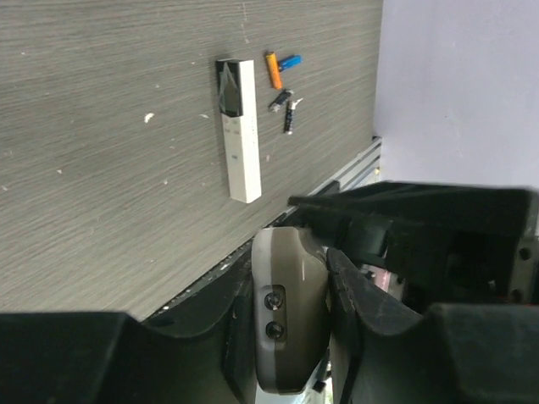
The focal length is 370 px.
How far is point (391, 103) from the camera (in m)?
0.741
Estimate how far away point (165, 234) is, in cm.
36.1
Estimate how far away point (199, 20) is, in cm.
32.7
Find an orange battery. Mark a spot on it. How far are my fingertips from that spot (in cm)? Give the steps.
Where the fingertips would meet: at (292, 249), depth ≈ 14.9 cm
Orange battery: at (274, 69), depth ≈ 42.4 cm
Ahead = object depth − fingertip depth = 42.4 − 14.9 = 27.5 cm
Right of the fingertips ≈ -2.7 cm
Down from the fingertips ≈ -17.4 cm
Total distance = √(ahead² + right² + down²) = √(27.5² + (-2.7)² + (-17.4)²) = 32.7 cm
